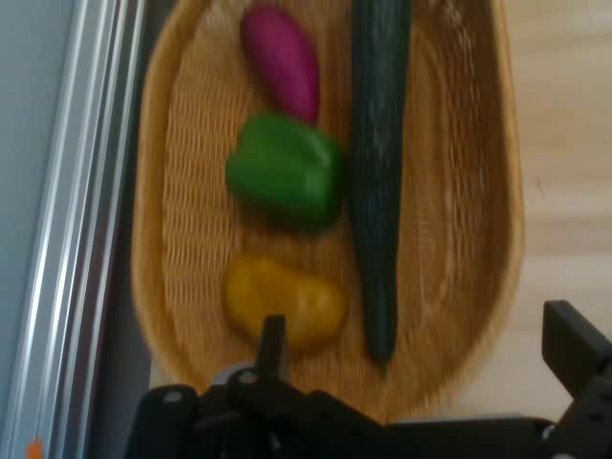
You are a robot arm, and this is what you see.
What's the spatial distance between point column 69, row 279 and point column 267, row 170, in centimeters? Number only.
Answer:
24.0
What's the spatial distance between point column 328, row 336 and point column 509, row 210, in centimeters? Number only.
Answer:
13.6
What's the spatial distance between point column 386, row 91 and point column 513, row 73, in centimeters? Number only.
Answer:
10.8
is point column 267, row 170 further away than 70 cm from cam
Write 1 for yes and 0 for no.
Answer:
0
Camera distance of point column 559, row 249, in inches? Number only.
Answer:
14.6
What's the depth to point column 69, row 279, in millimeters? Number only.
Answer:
516
